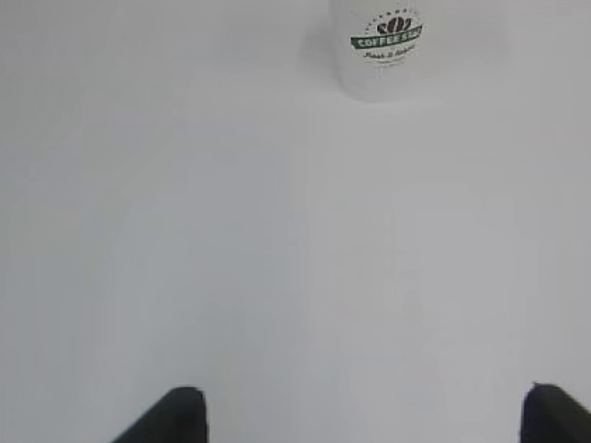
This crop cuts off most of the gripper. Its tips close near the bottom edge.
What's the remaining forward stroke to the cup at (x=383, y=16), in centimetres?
39.7
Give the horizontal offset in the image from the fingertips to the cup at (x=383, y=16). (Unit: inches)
0.7 right
